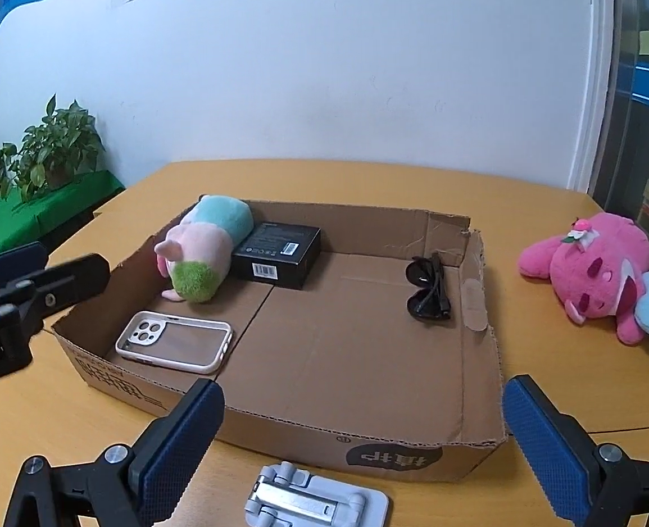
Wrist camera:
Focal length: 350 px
Prompt: Range to the point at [470, 302]?
Response: 0.335 m

Prompt: How much greater is the camera distance to the point at [87, 149] than to the point at [379, 193]?
Response: 0.305 m

Prompt: Estimate the real-world distance between the point at [87, 149] and the point at [470, 302].
Response: 1.419 m

Prompt: Which is the more distant of the point at [629, 452] and the point at [424, 62]?
Response: the point at [424, 62]

Prompt: What's the depth to the point at [102, 381]?
Response: 0.307 m

Prompt: The point at [382, 307] is how far from the camera?
Response: 0.440 m

Prompt: Determine the distance from the point at [629, 452] to the point at [382, 307].
Response: 0.363 m

Prompt: How far is it from the point at [424, 62] over to the point at [102, 381]?
Response: 0.958 m

